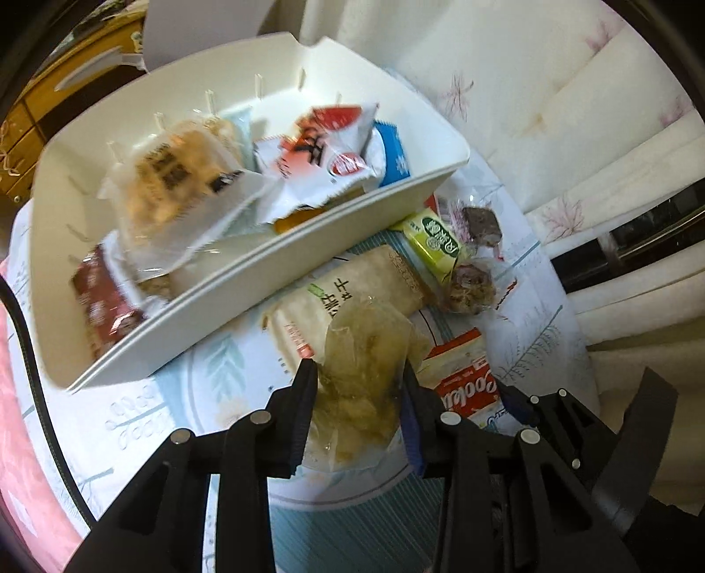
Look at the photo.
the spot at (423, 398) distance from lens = 9.0 cm.
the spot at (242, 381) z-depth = 17.0 cm.
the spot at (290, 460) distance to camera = 6.5 cm.
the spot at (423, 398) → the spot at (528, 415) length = 12.7 cm.
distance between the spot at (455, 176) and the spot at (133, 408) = 38.8 cm.
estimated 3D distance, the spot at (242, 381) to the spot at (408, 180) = 16.7 cm.
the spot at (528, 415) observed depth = 15.0 cm.
